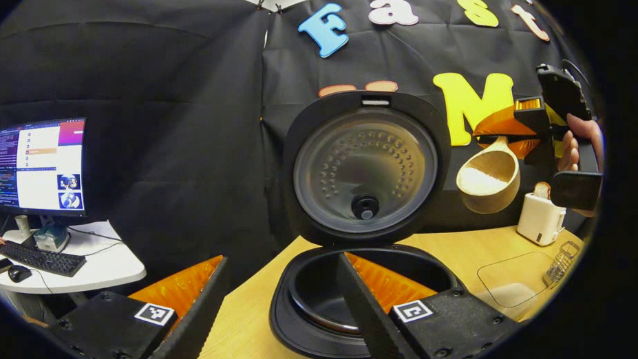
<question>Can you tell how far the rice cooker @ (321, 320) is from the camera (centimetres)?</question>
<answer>~14.9cm</answer>
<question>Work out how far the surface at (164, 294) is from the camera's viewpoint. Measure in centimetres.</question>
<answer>~7.5cm</answer>
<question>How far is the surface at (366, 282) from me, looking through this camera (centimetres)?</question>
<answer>~11.0cm</answer>
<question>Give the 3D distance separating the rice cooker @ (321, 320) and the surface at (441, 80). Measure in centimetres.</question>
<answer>~80.3cm</answer>
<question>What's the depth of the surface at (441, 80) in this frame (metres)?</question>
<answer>~0.595m</answer>
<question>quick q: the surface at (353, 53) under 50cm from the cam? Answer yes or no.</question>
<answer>no</answer>
